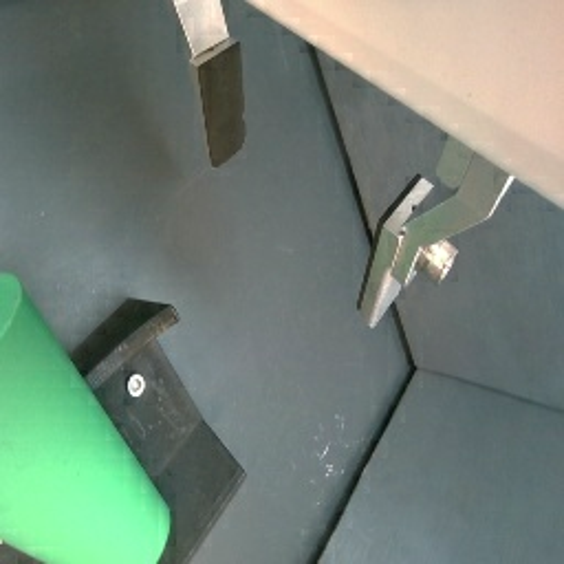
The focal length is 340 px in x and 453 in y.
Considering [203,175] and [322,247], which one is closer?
[203,175]

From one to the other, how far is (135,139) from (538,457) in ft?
1.402

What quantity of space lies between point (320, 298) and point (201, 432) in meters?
0.134

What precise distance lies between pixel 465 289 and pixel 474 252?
0.099 ft

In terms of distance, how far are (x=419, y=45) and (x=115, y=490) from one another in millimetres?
155

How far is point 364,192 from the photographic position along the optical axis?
324mm

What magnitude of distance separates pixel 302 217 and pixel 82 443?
21.4cm

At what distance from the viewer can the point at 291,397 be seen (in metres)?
0.284

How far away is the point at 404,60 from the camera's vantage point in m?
0.075

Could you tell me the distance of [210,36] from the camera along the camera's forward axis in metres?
0.112

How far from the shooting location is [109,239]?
7.97 inches

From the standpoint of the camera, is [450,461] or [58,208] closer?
[58,208]

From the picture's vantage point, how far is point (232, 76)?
0.121 meters

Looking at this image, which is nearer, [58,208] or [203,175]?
[58,208]

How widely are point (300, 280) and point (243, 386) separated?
0.082 m

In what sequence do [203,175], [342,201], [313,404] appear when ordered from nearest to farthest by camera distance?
[203,175]
[313,404]
[342,201]

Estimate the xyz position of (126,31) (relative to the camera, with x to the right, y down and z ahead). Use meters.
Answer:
(-0.091, -0.115, 0.208)

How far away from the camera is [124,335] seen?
0.508 feet

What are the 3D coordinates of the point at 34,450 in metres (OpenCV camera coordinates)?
(-0.070, 0.037, 0.098)

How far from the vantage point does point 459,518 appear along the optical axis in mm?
314

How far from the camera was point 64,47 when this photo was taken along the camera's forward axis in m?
0.189

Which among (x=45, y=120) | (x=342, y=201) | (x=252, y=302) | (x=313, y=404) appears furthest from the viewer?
(x=342, y=201)

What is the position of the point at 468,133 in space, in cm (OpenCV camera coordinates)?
(4.2, -2.4, 7.4)
